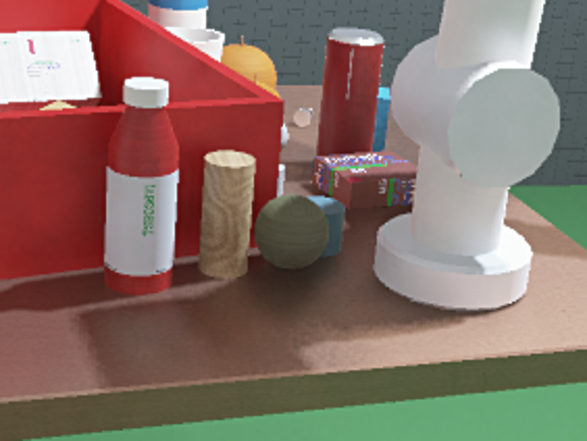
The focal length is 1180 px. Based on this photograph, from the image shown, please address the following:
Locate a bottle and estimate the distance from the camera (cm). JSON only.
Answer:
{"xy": [142, 192], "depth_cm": 81.3}

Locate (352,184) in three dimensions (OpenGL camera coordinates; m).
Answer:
(0.052, 0.032, -1.024)

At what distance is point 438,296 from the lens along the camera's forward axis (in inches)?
33.60

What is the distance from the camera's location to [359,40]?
1.065 metres

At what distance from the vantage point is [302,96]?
1.369 meters

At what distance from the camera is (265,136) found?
90.5 cm

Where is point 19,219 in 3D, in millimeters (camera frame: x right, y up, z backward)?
(-192, 1, -836)

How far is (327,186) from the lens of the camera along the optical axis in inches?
41.86

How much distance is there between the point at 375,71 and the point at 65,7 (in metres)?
0.336

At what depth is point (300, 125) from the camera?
4.120 ft

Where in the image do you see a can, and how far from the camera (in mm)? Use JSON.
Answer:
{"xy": [350, 92], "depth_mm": 1080}

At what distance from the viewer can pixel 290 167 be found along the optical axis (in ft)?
3.703

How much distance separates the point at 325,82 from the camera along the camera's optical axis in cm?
109.3
